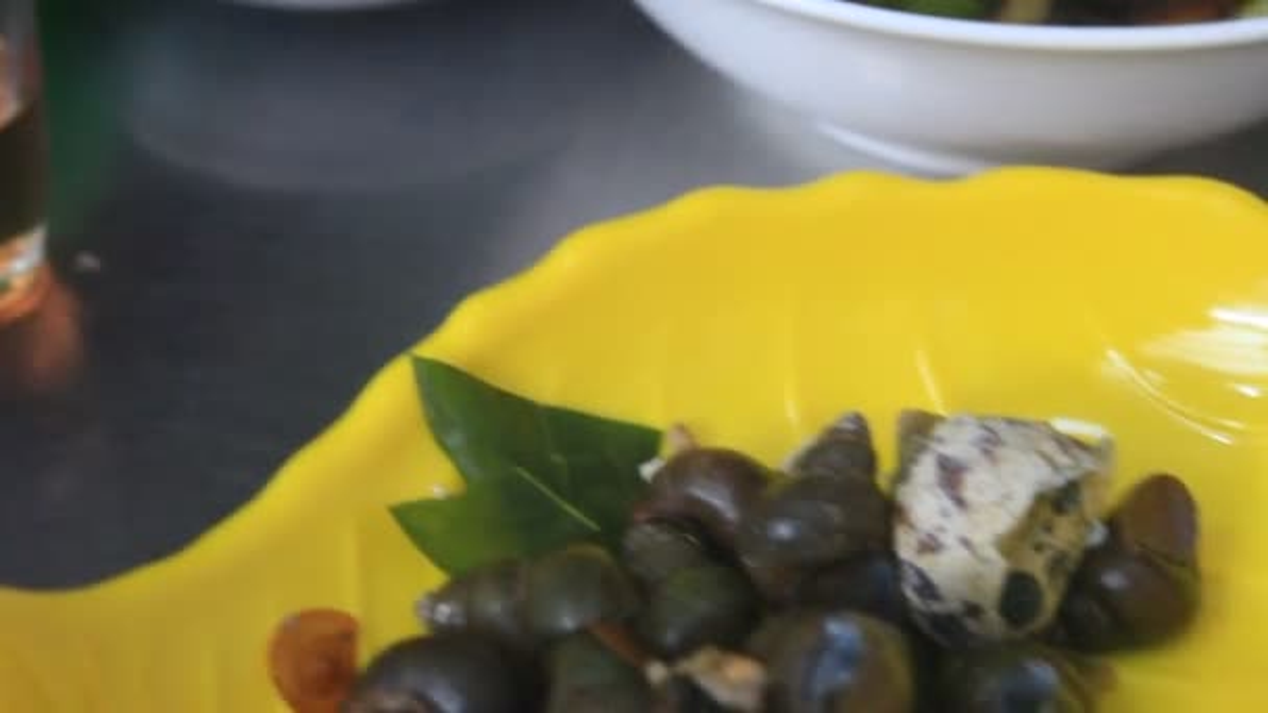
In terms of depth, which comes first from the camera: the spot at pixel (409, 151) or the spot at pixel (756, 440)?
The spot at pixel (756, 440)

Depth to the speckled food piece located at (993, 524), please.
43.8 cm

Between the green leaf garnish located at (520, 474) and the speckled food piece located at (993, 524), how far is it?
9.3 cm

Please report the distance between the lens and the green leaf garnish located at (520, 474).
47.5 cm

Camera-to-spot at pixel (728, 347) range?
51.3 cm

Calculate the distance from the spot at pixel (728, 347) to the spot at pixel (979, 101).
7.5 cm

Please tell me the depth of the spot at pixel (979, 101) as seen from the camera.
52.5 cm

